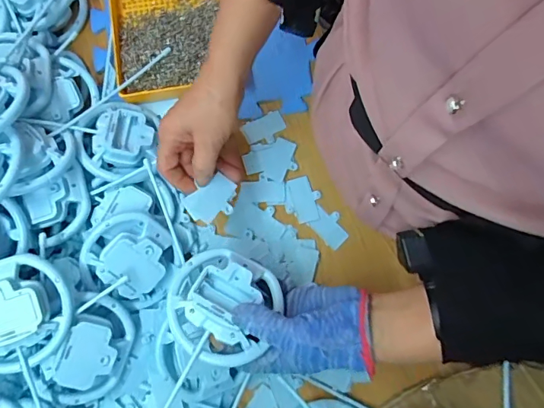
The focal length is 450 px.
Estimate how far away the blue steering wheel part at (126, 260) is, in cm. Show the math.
Edge pixels: (132, 211), (132, 309)
True size ≈ 10.0 cm
Size in pixels = 309 − 211 = 98 px
Depth = focal length × true size / size in pixels = 450 × 10.0 / 98 = 45.9 cm
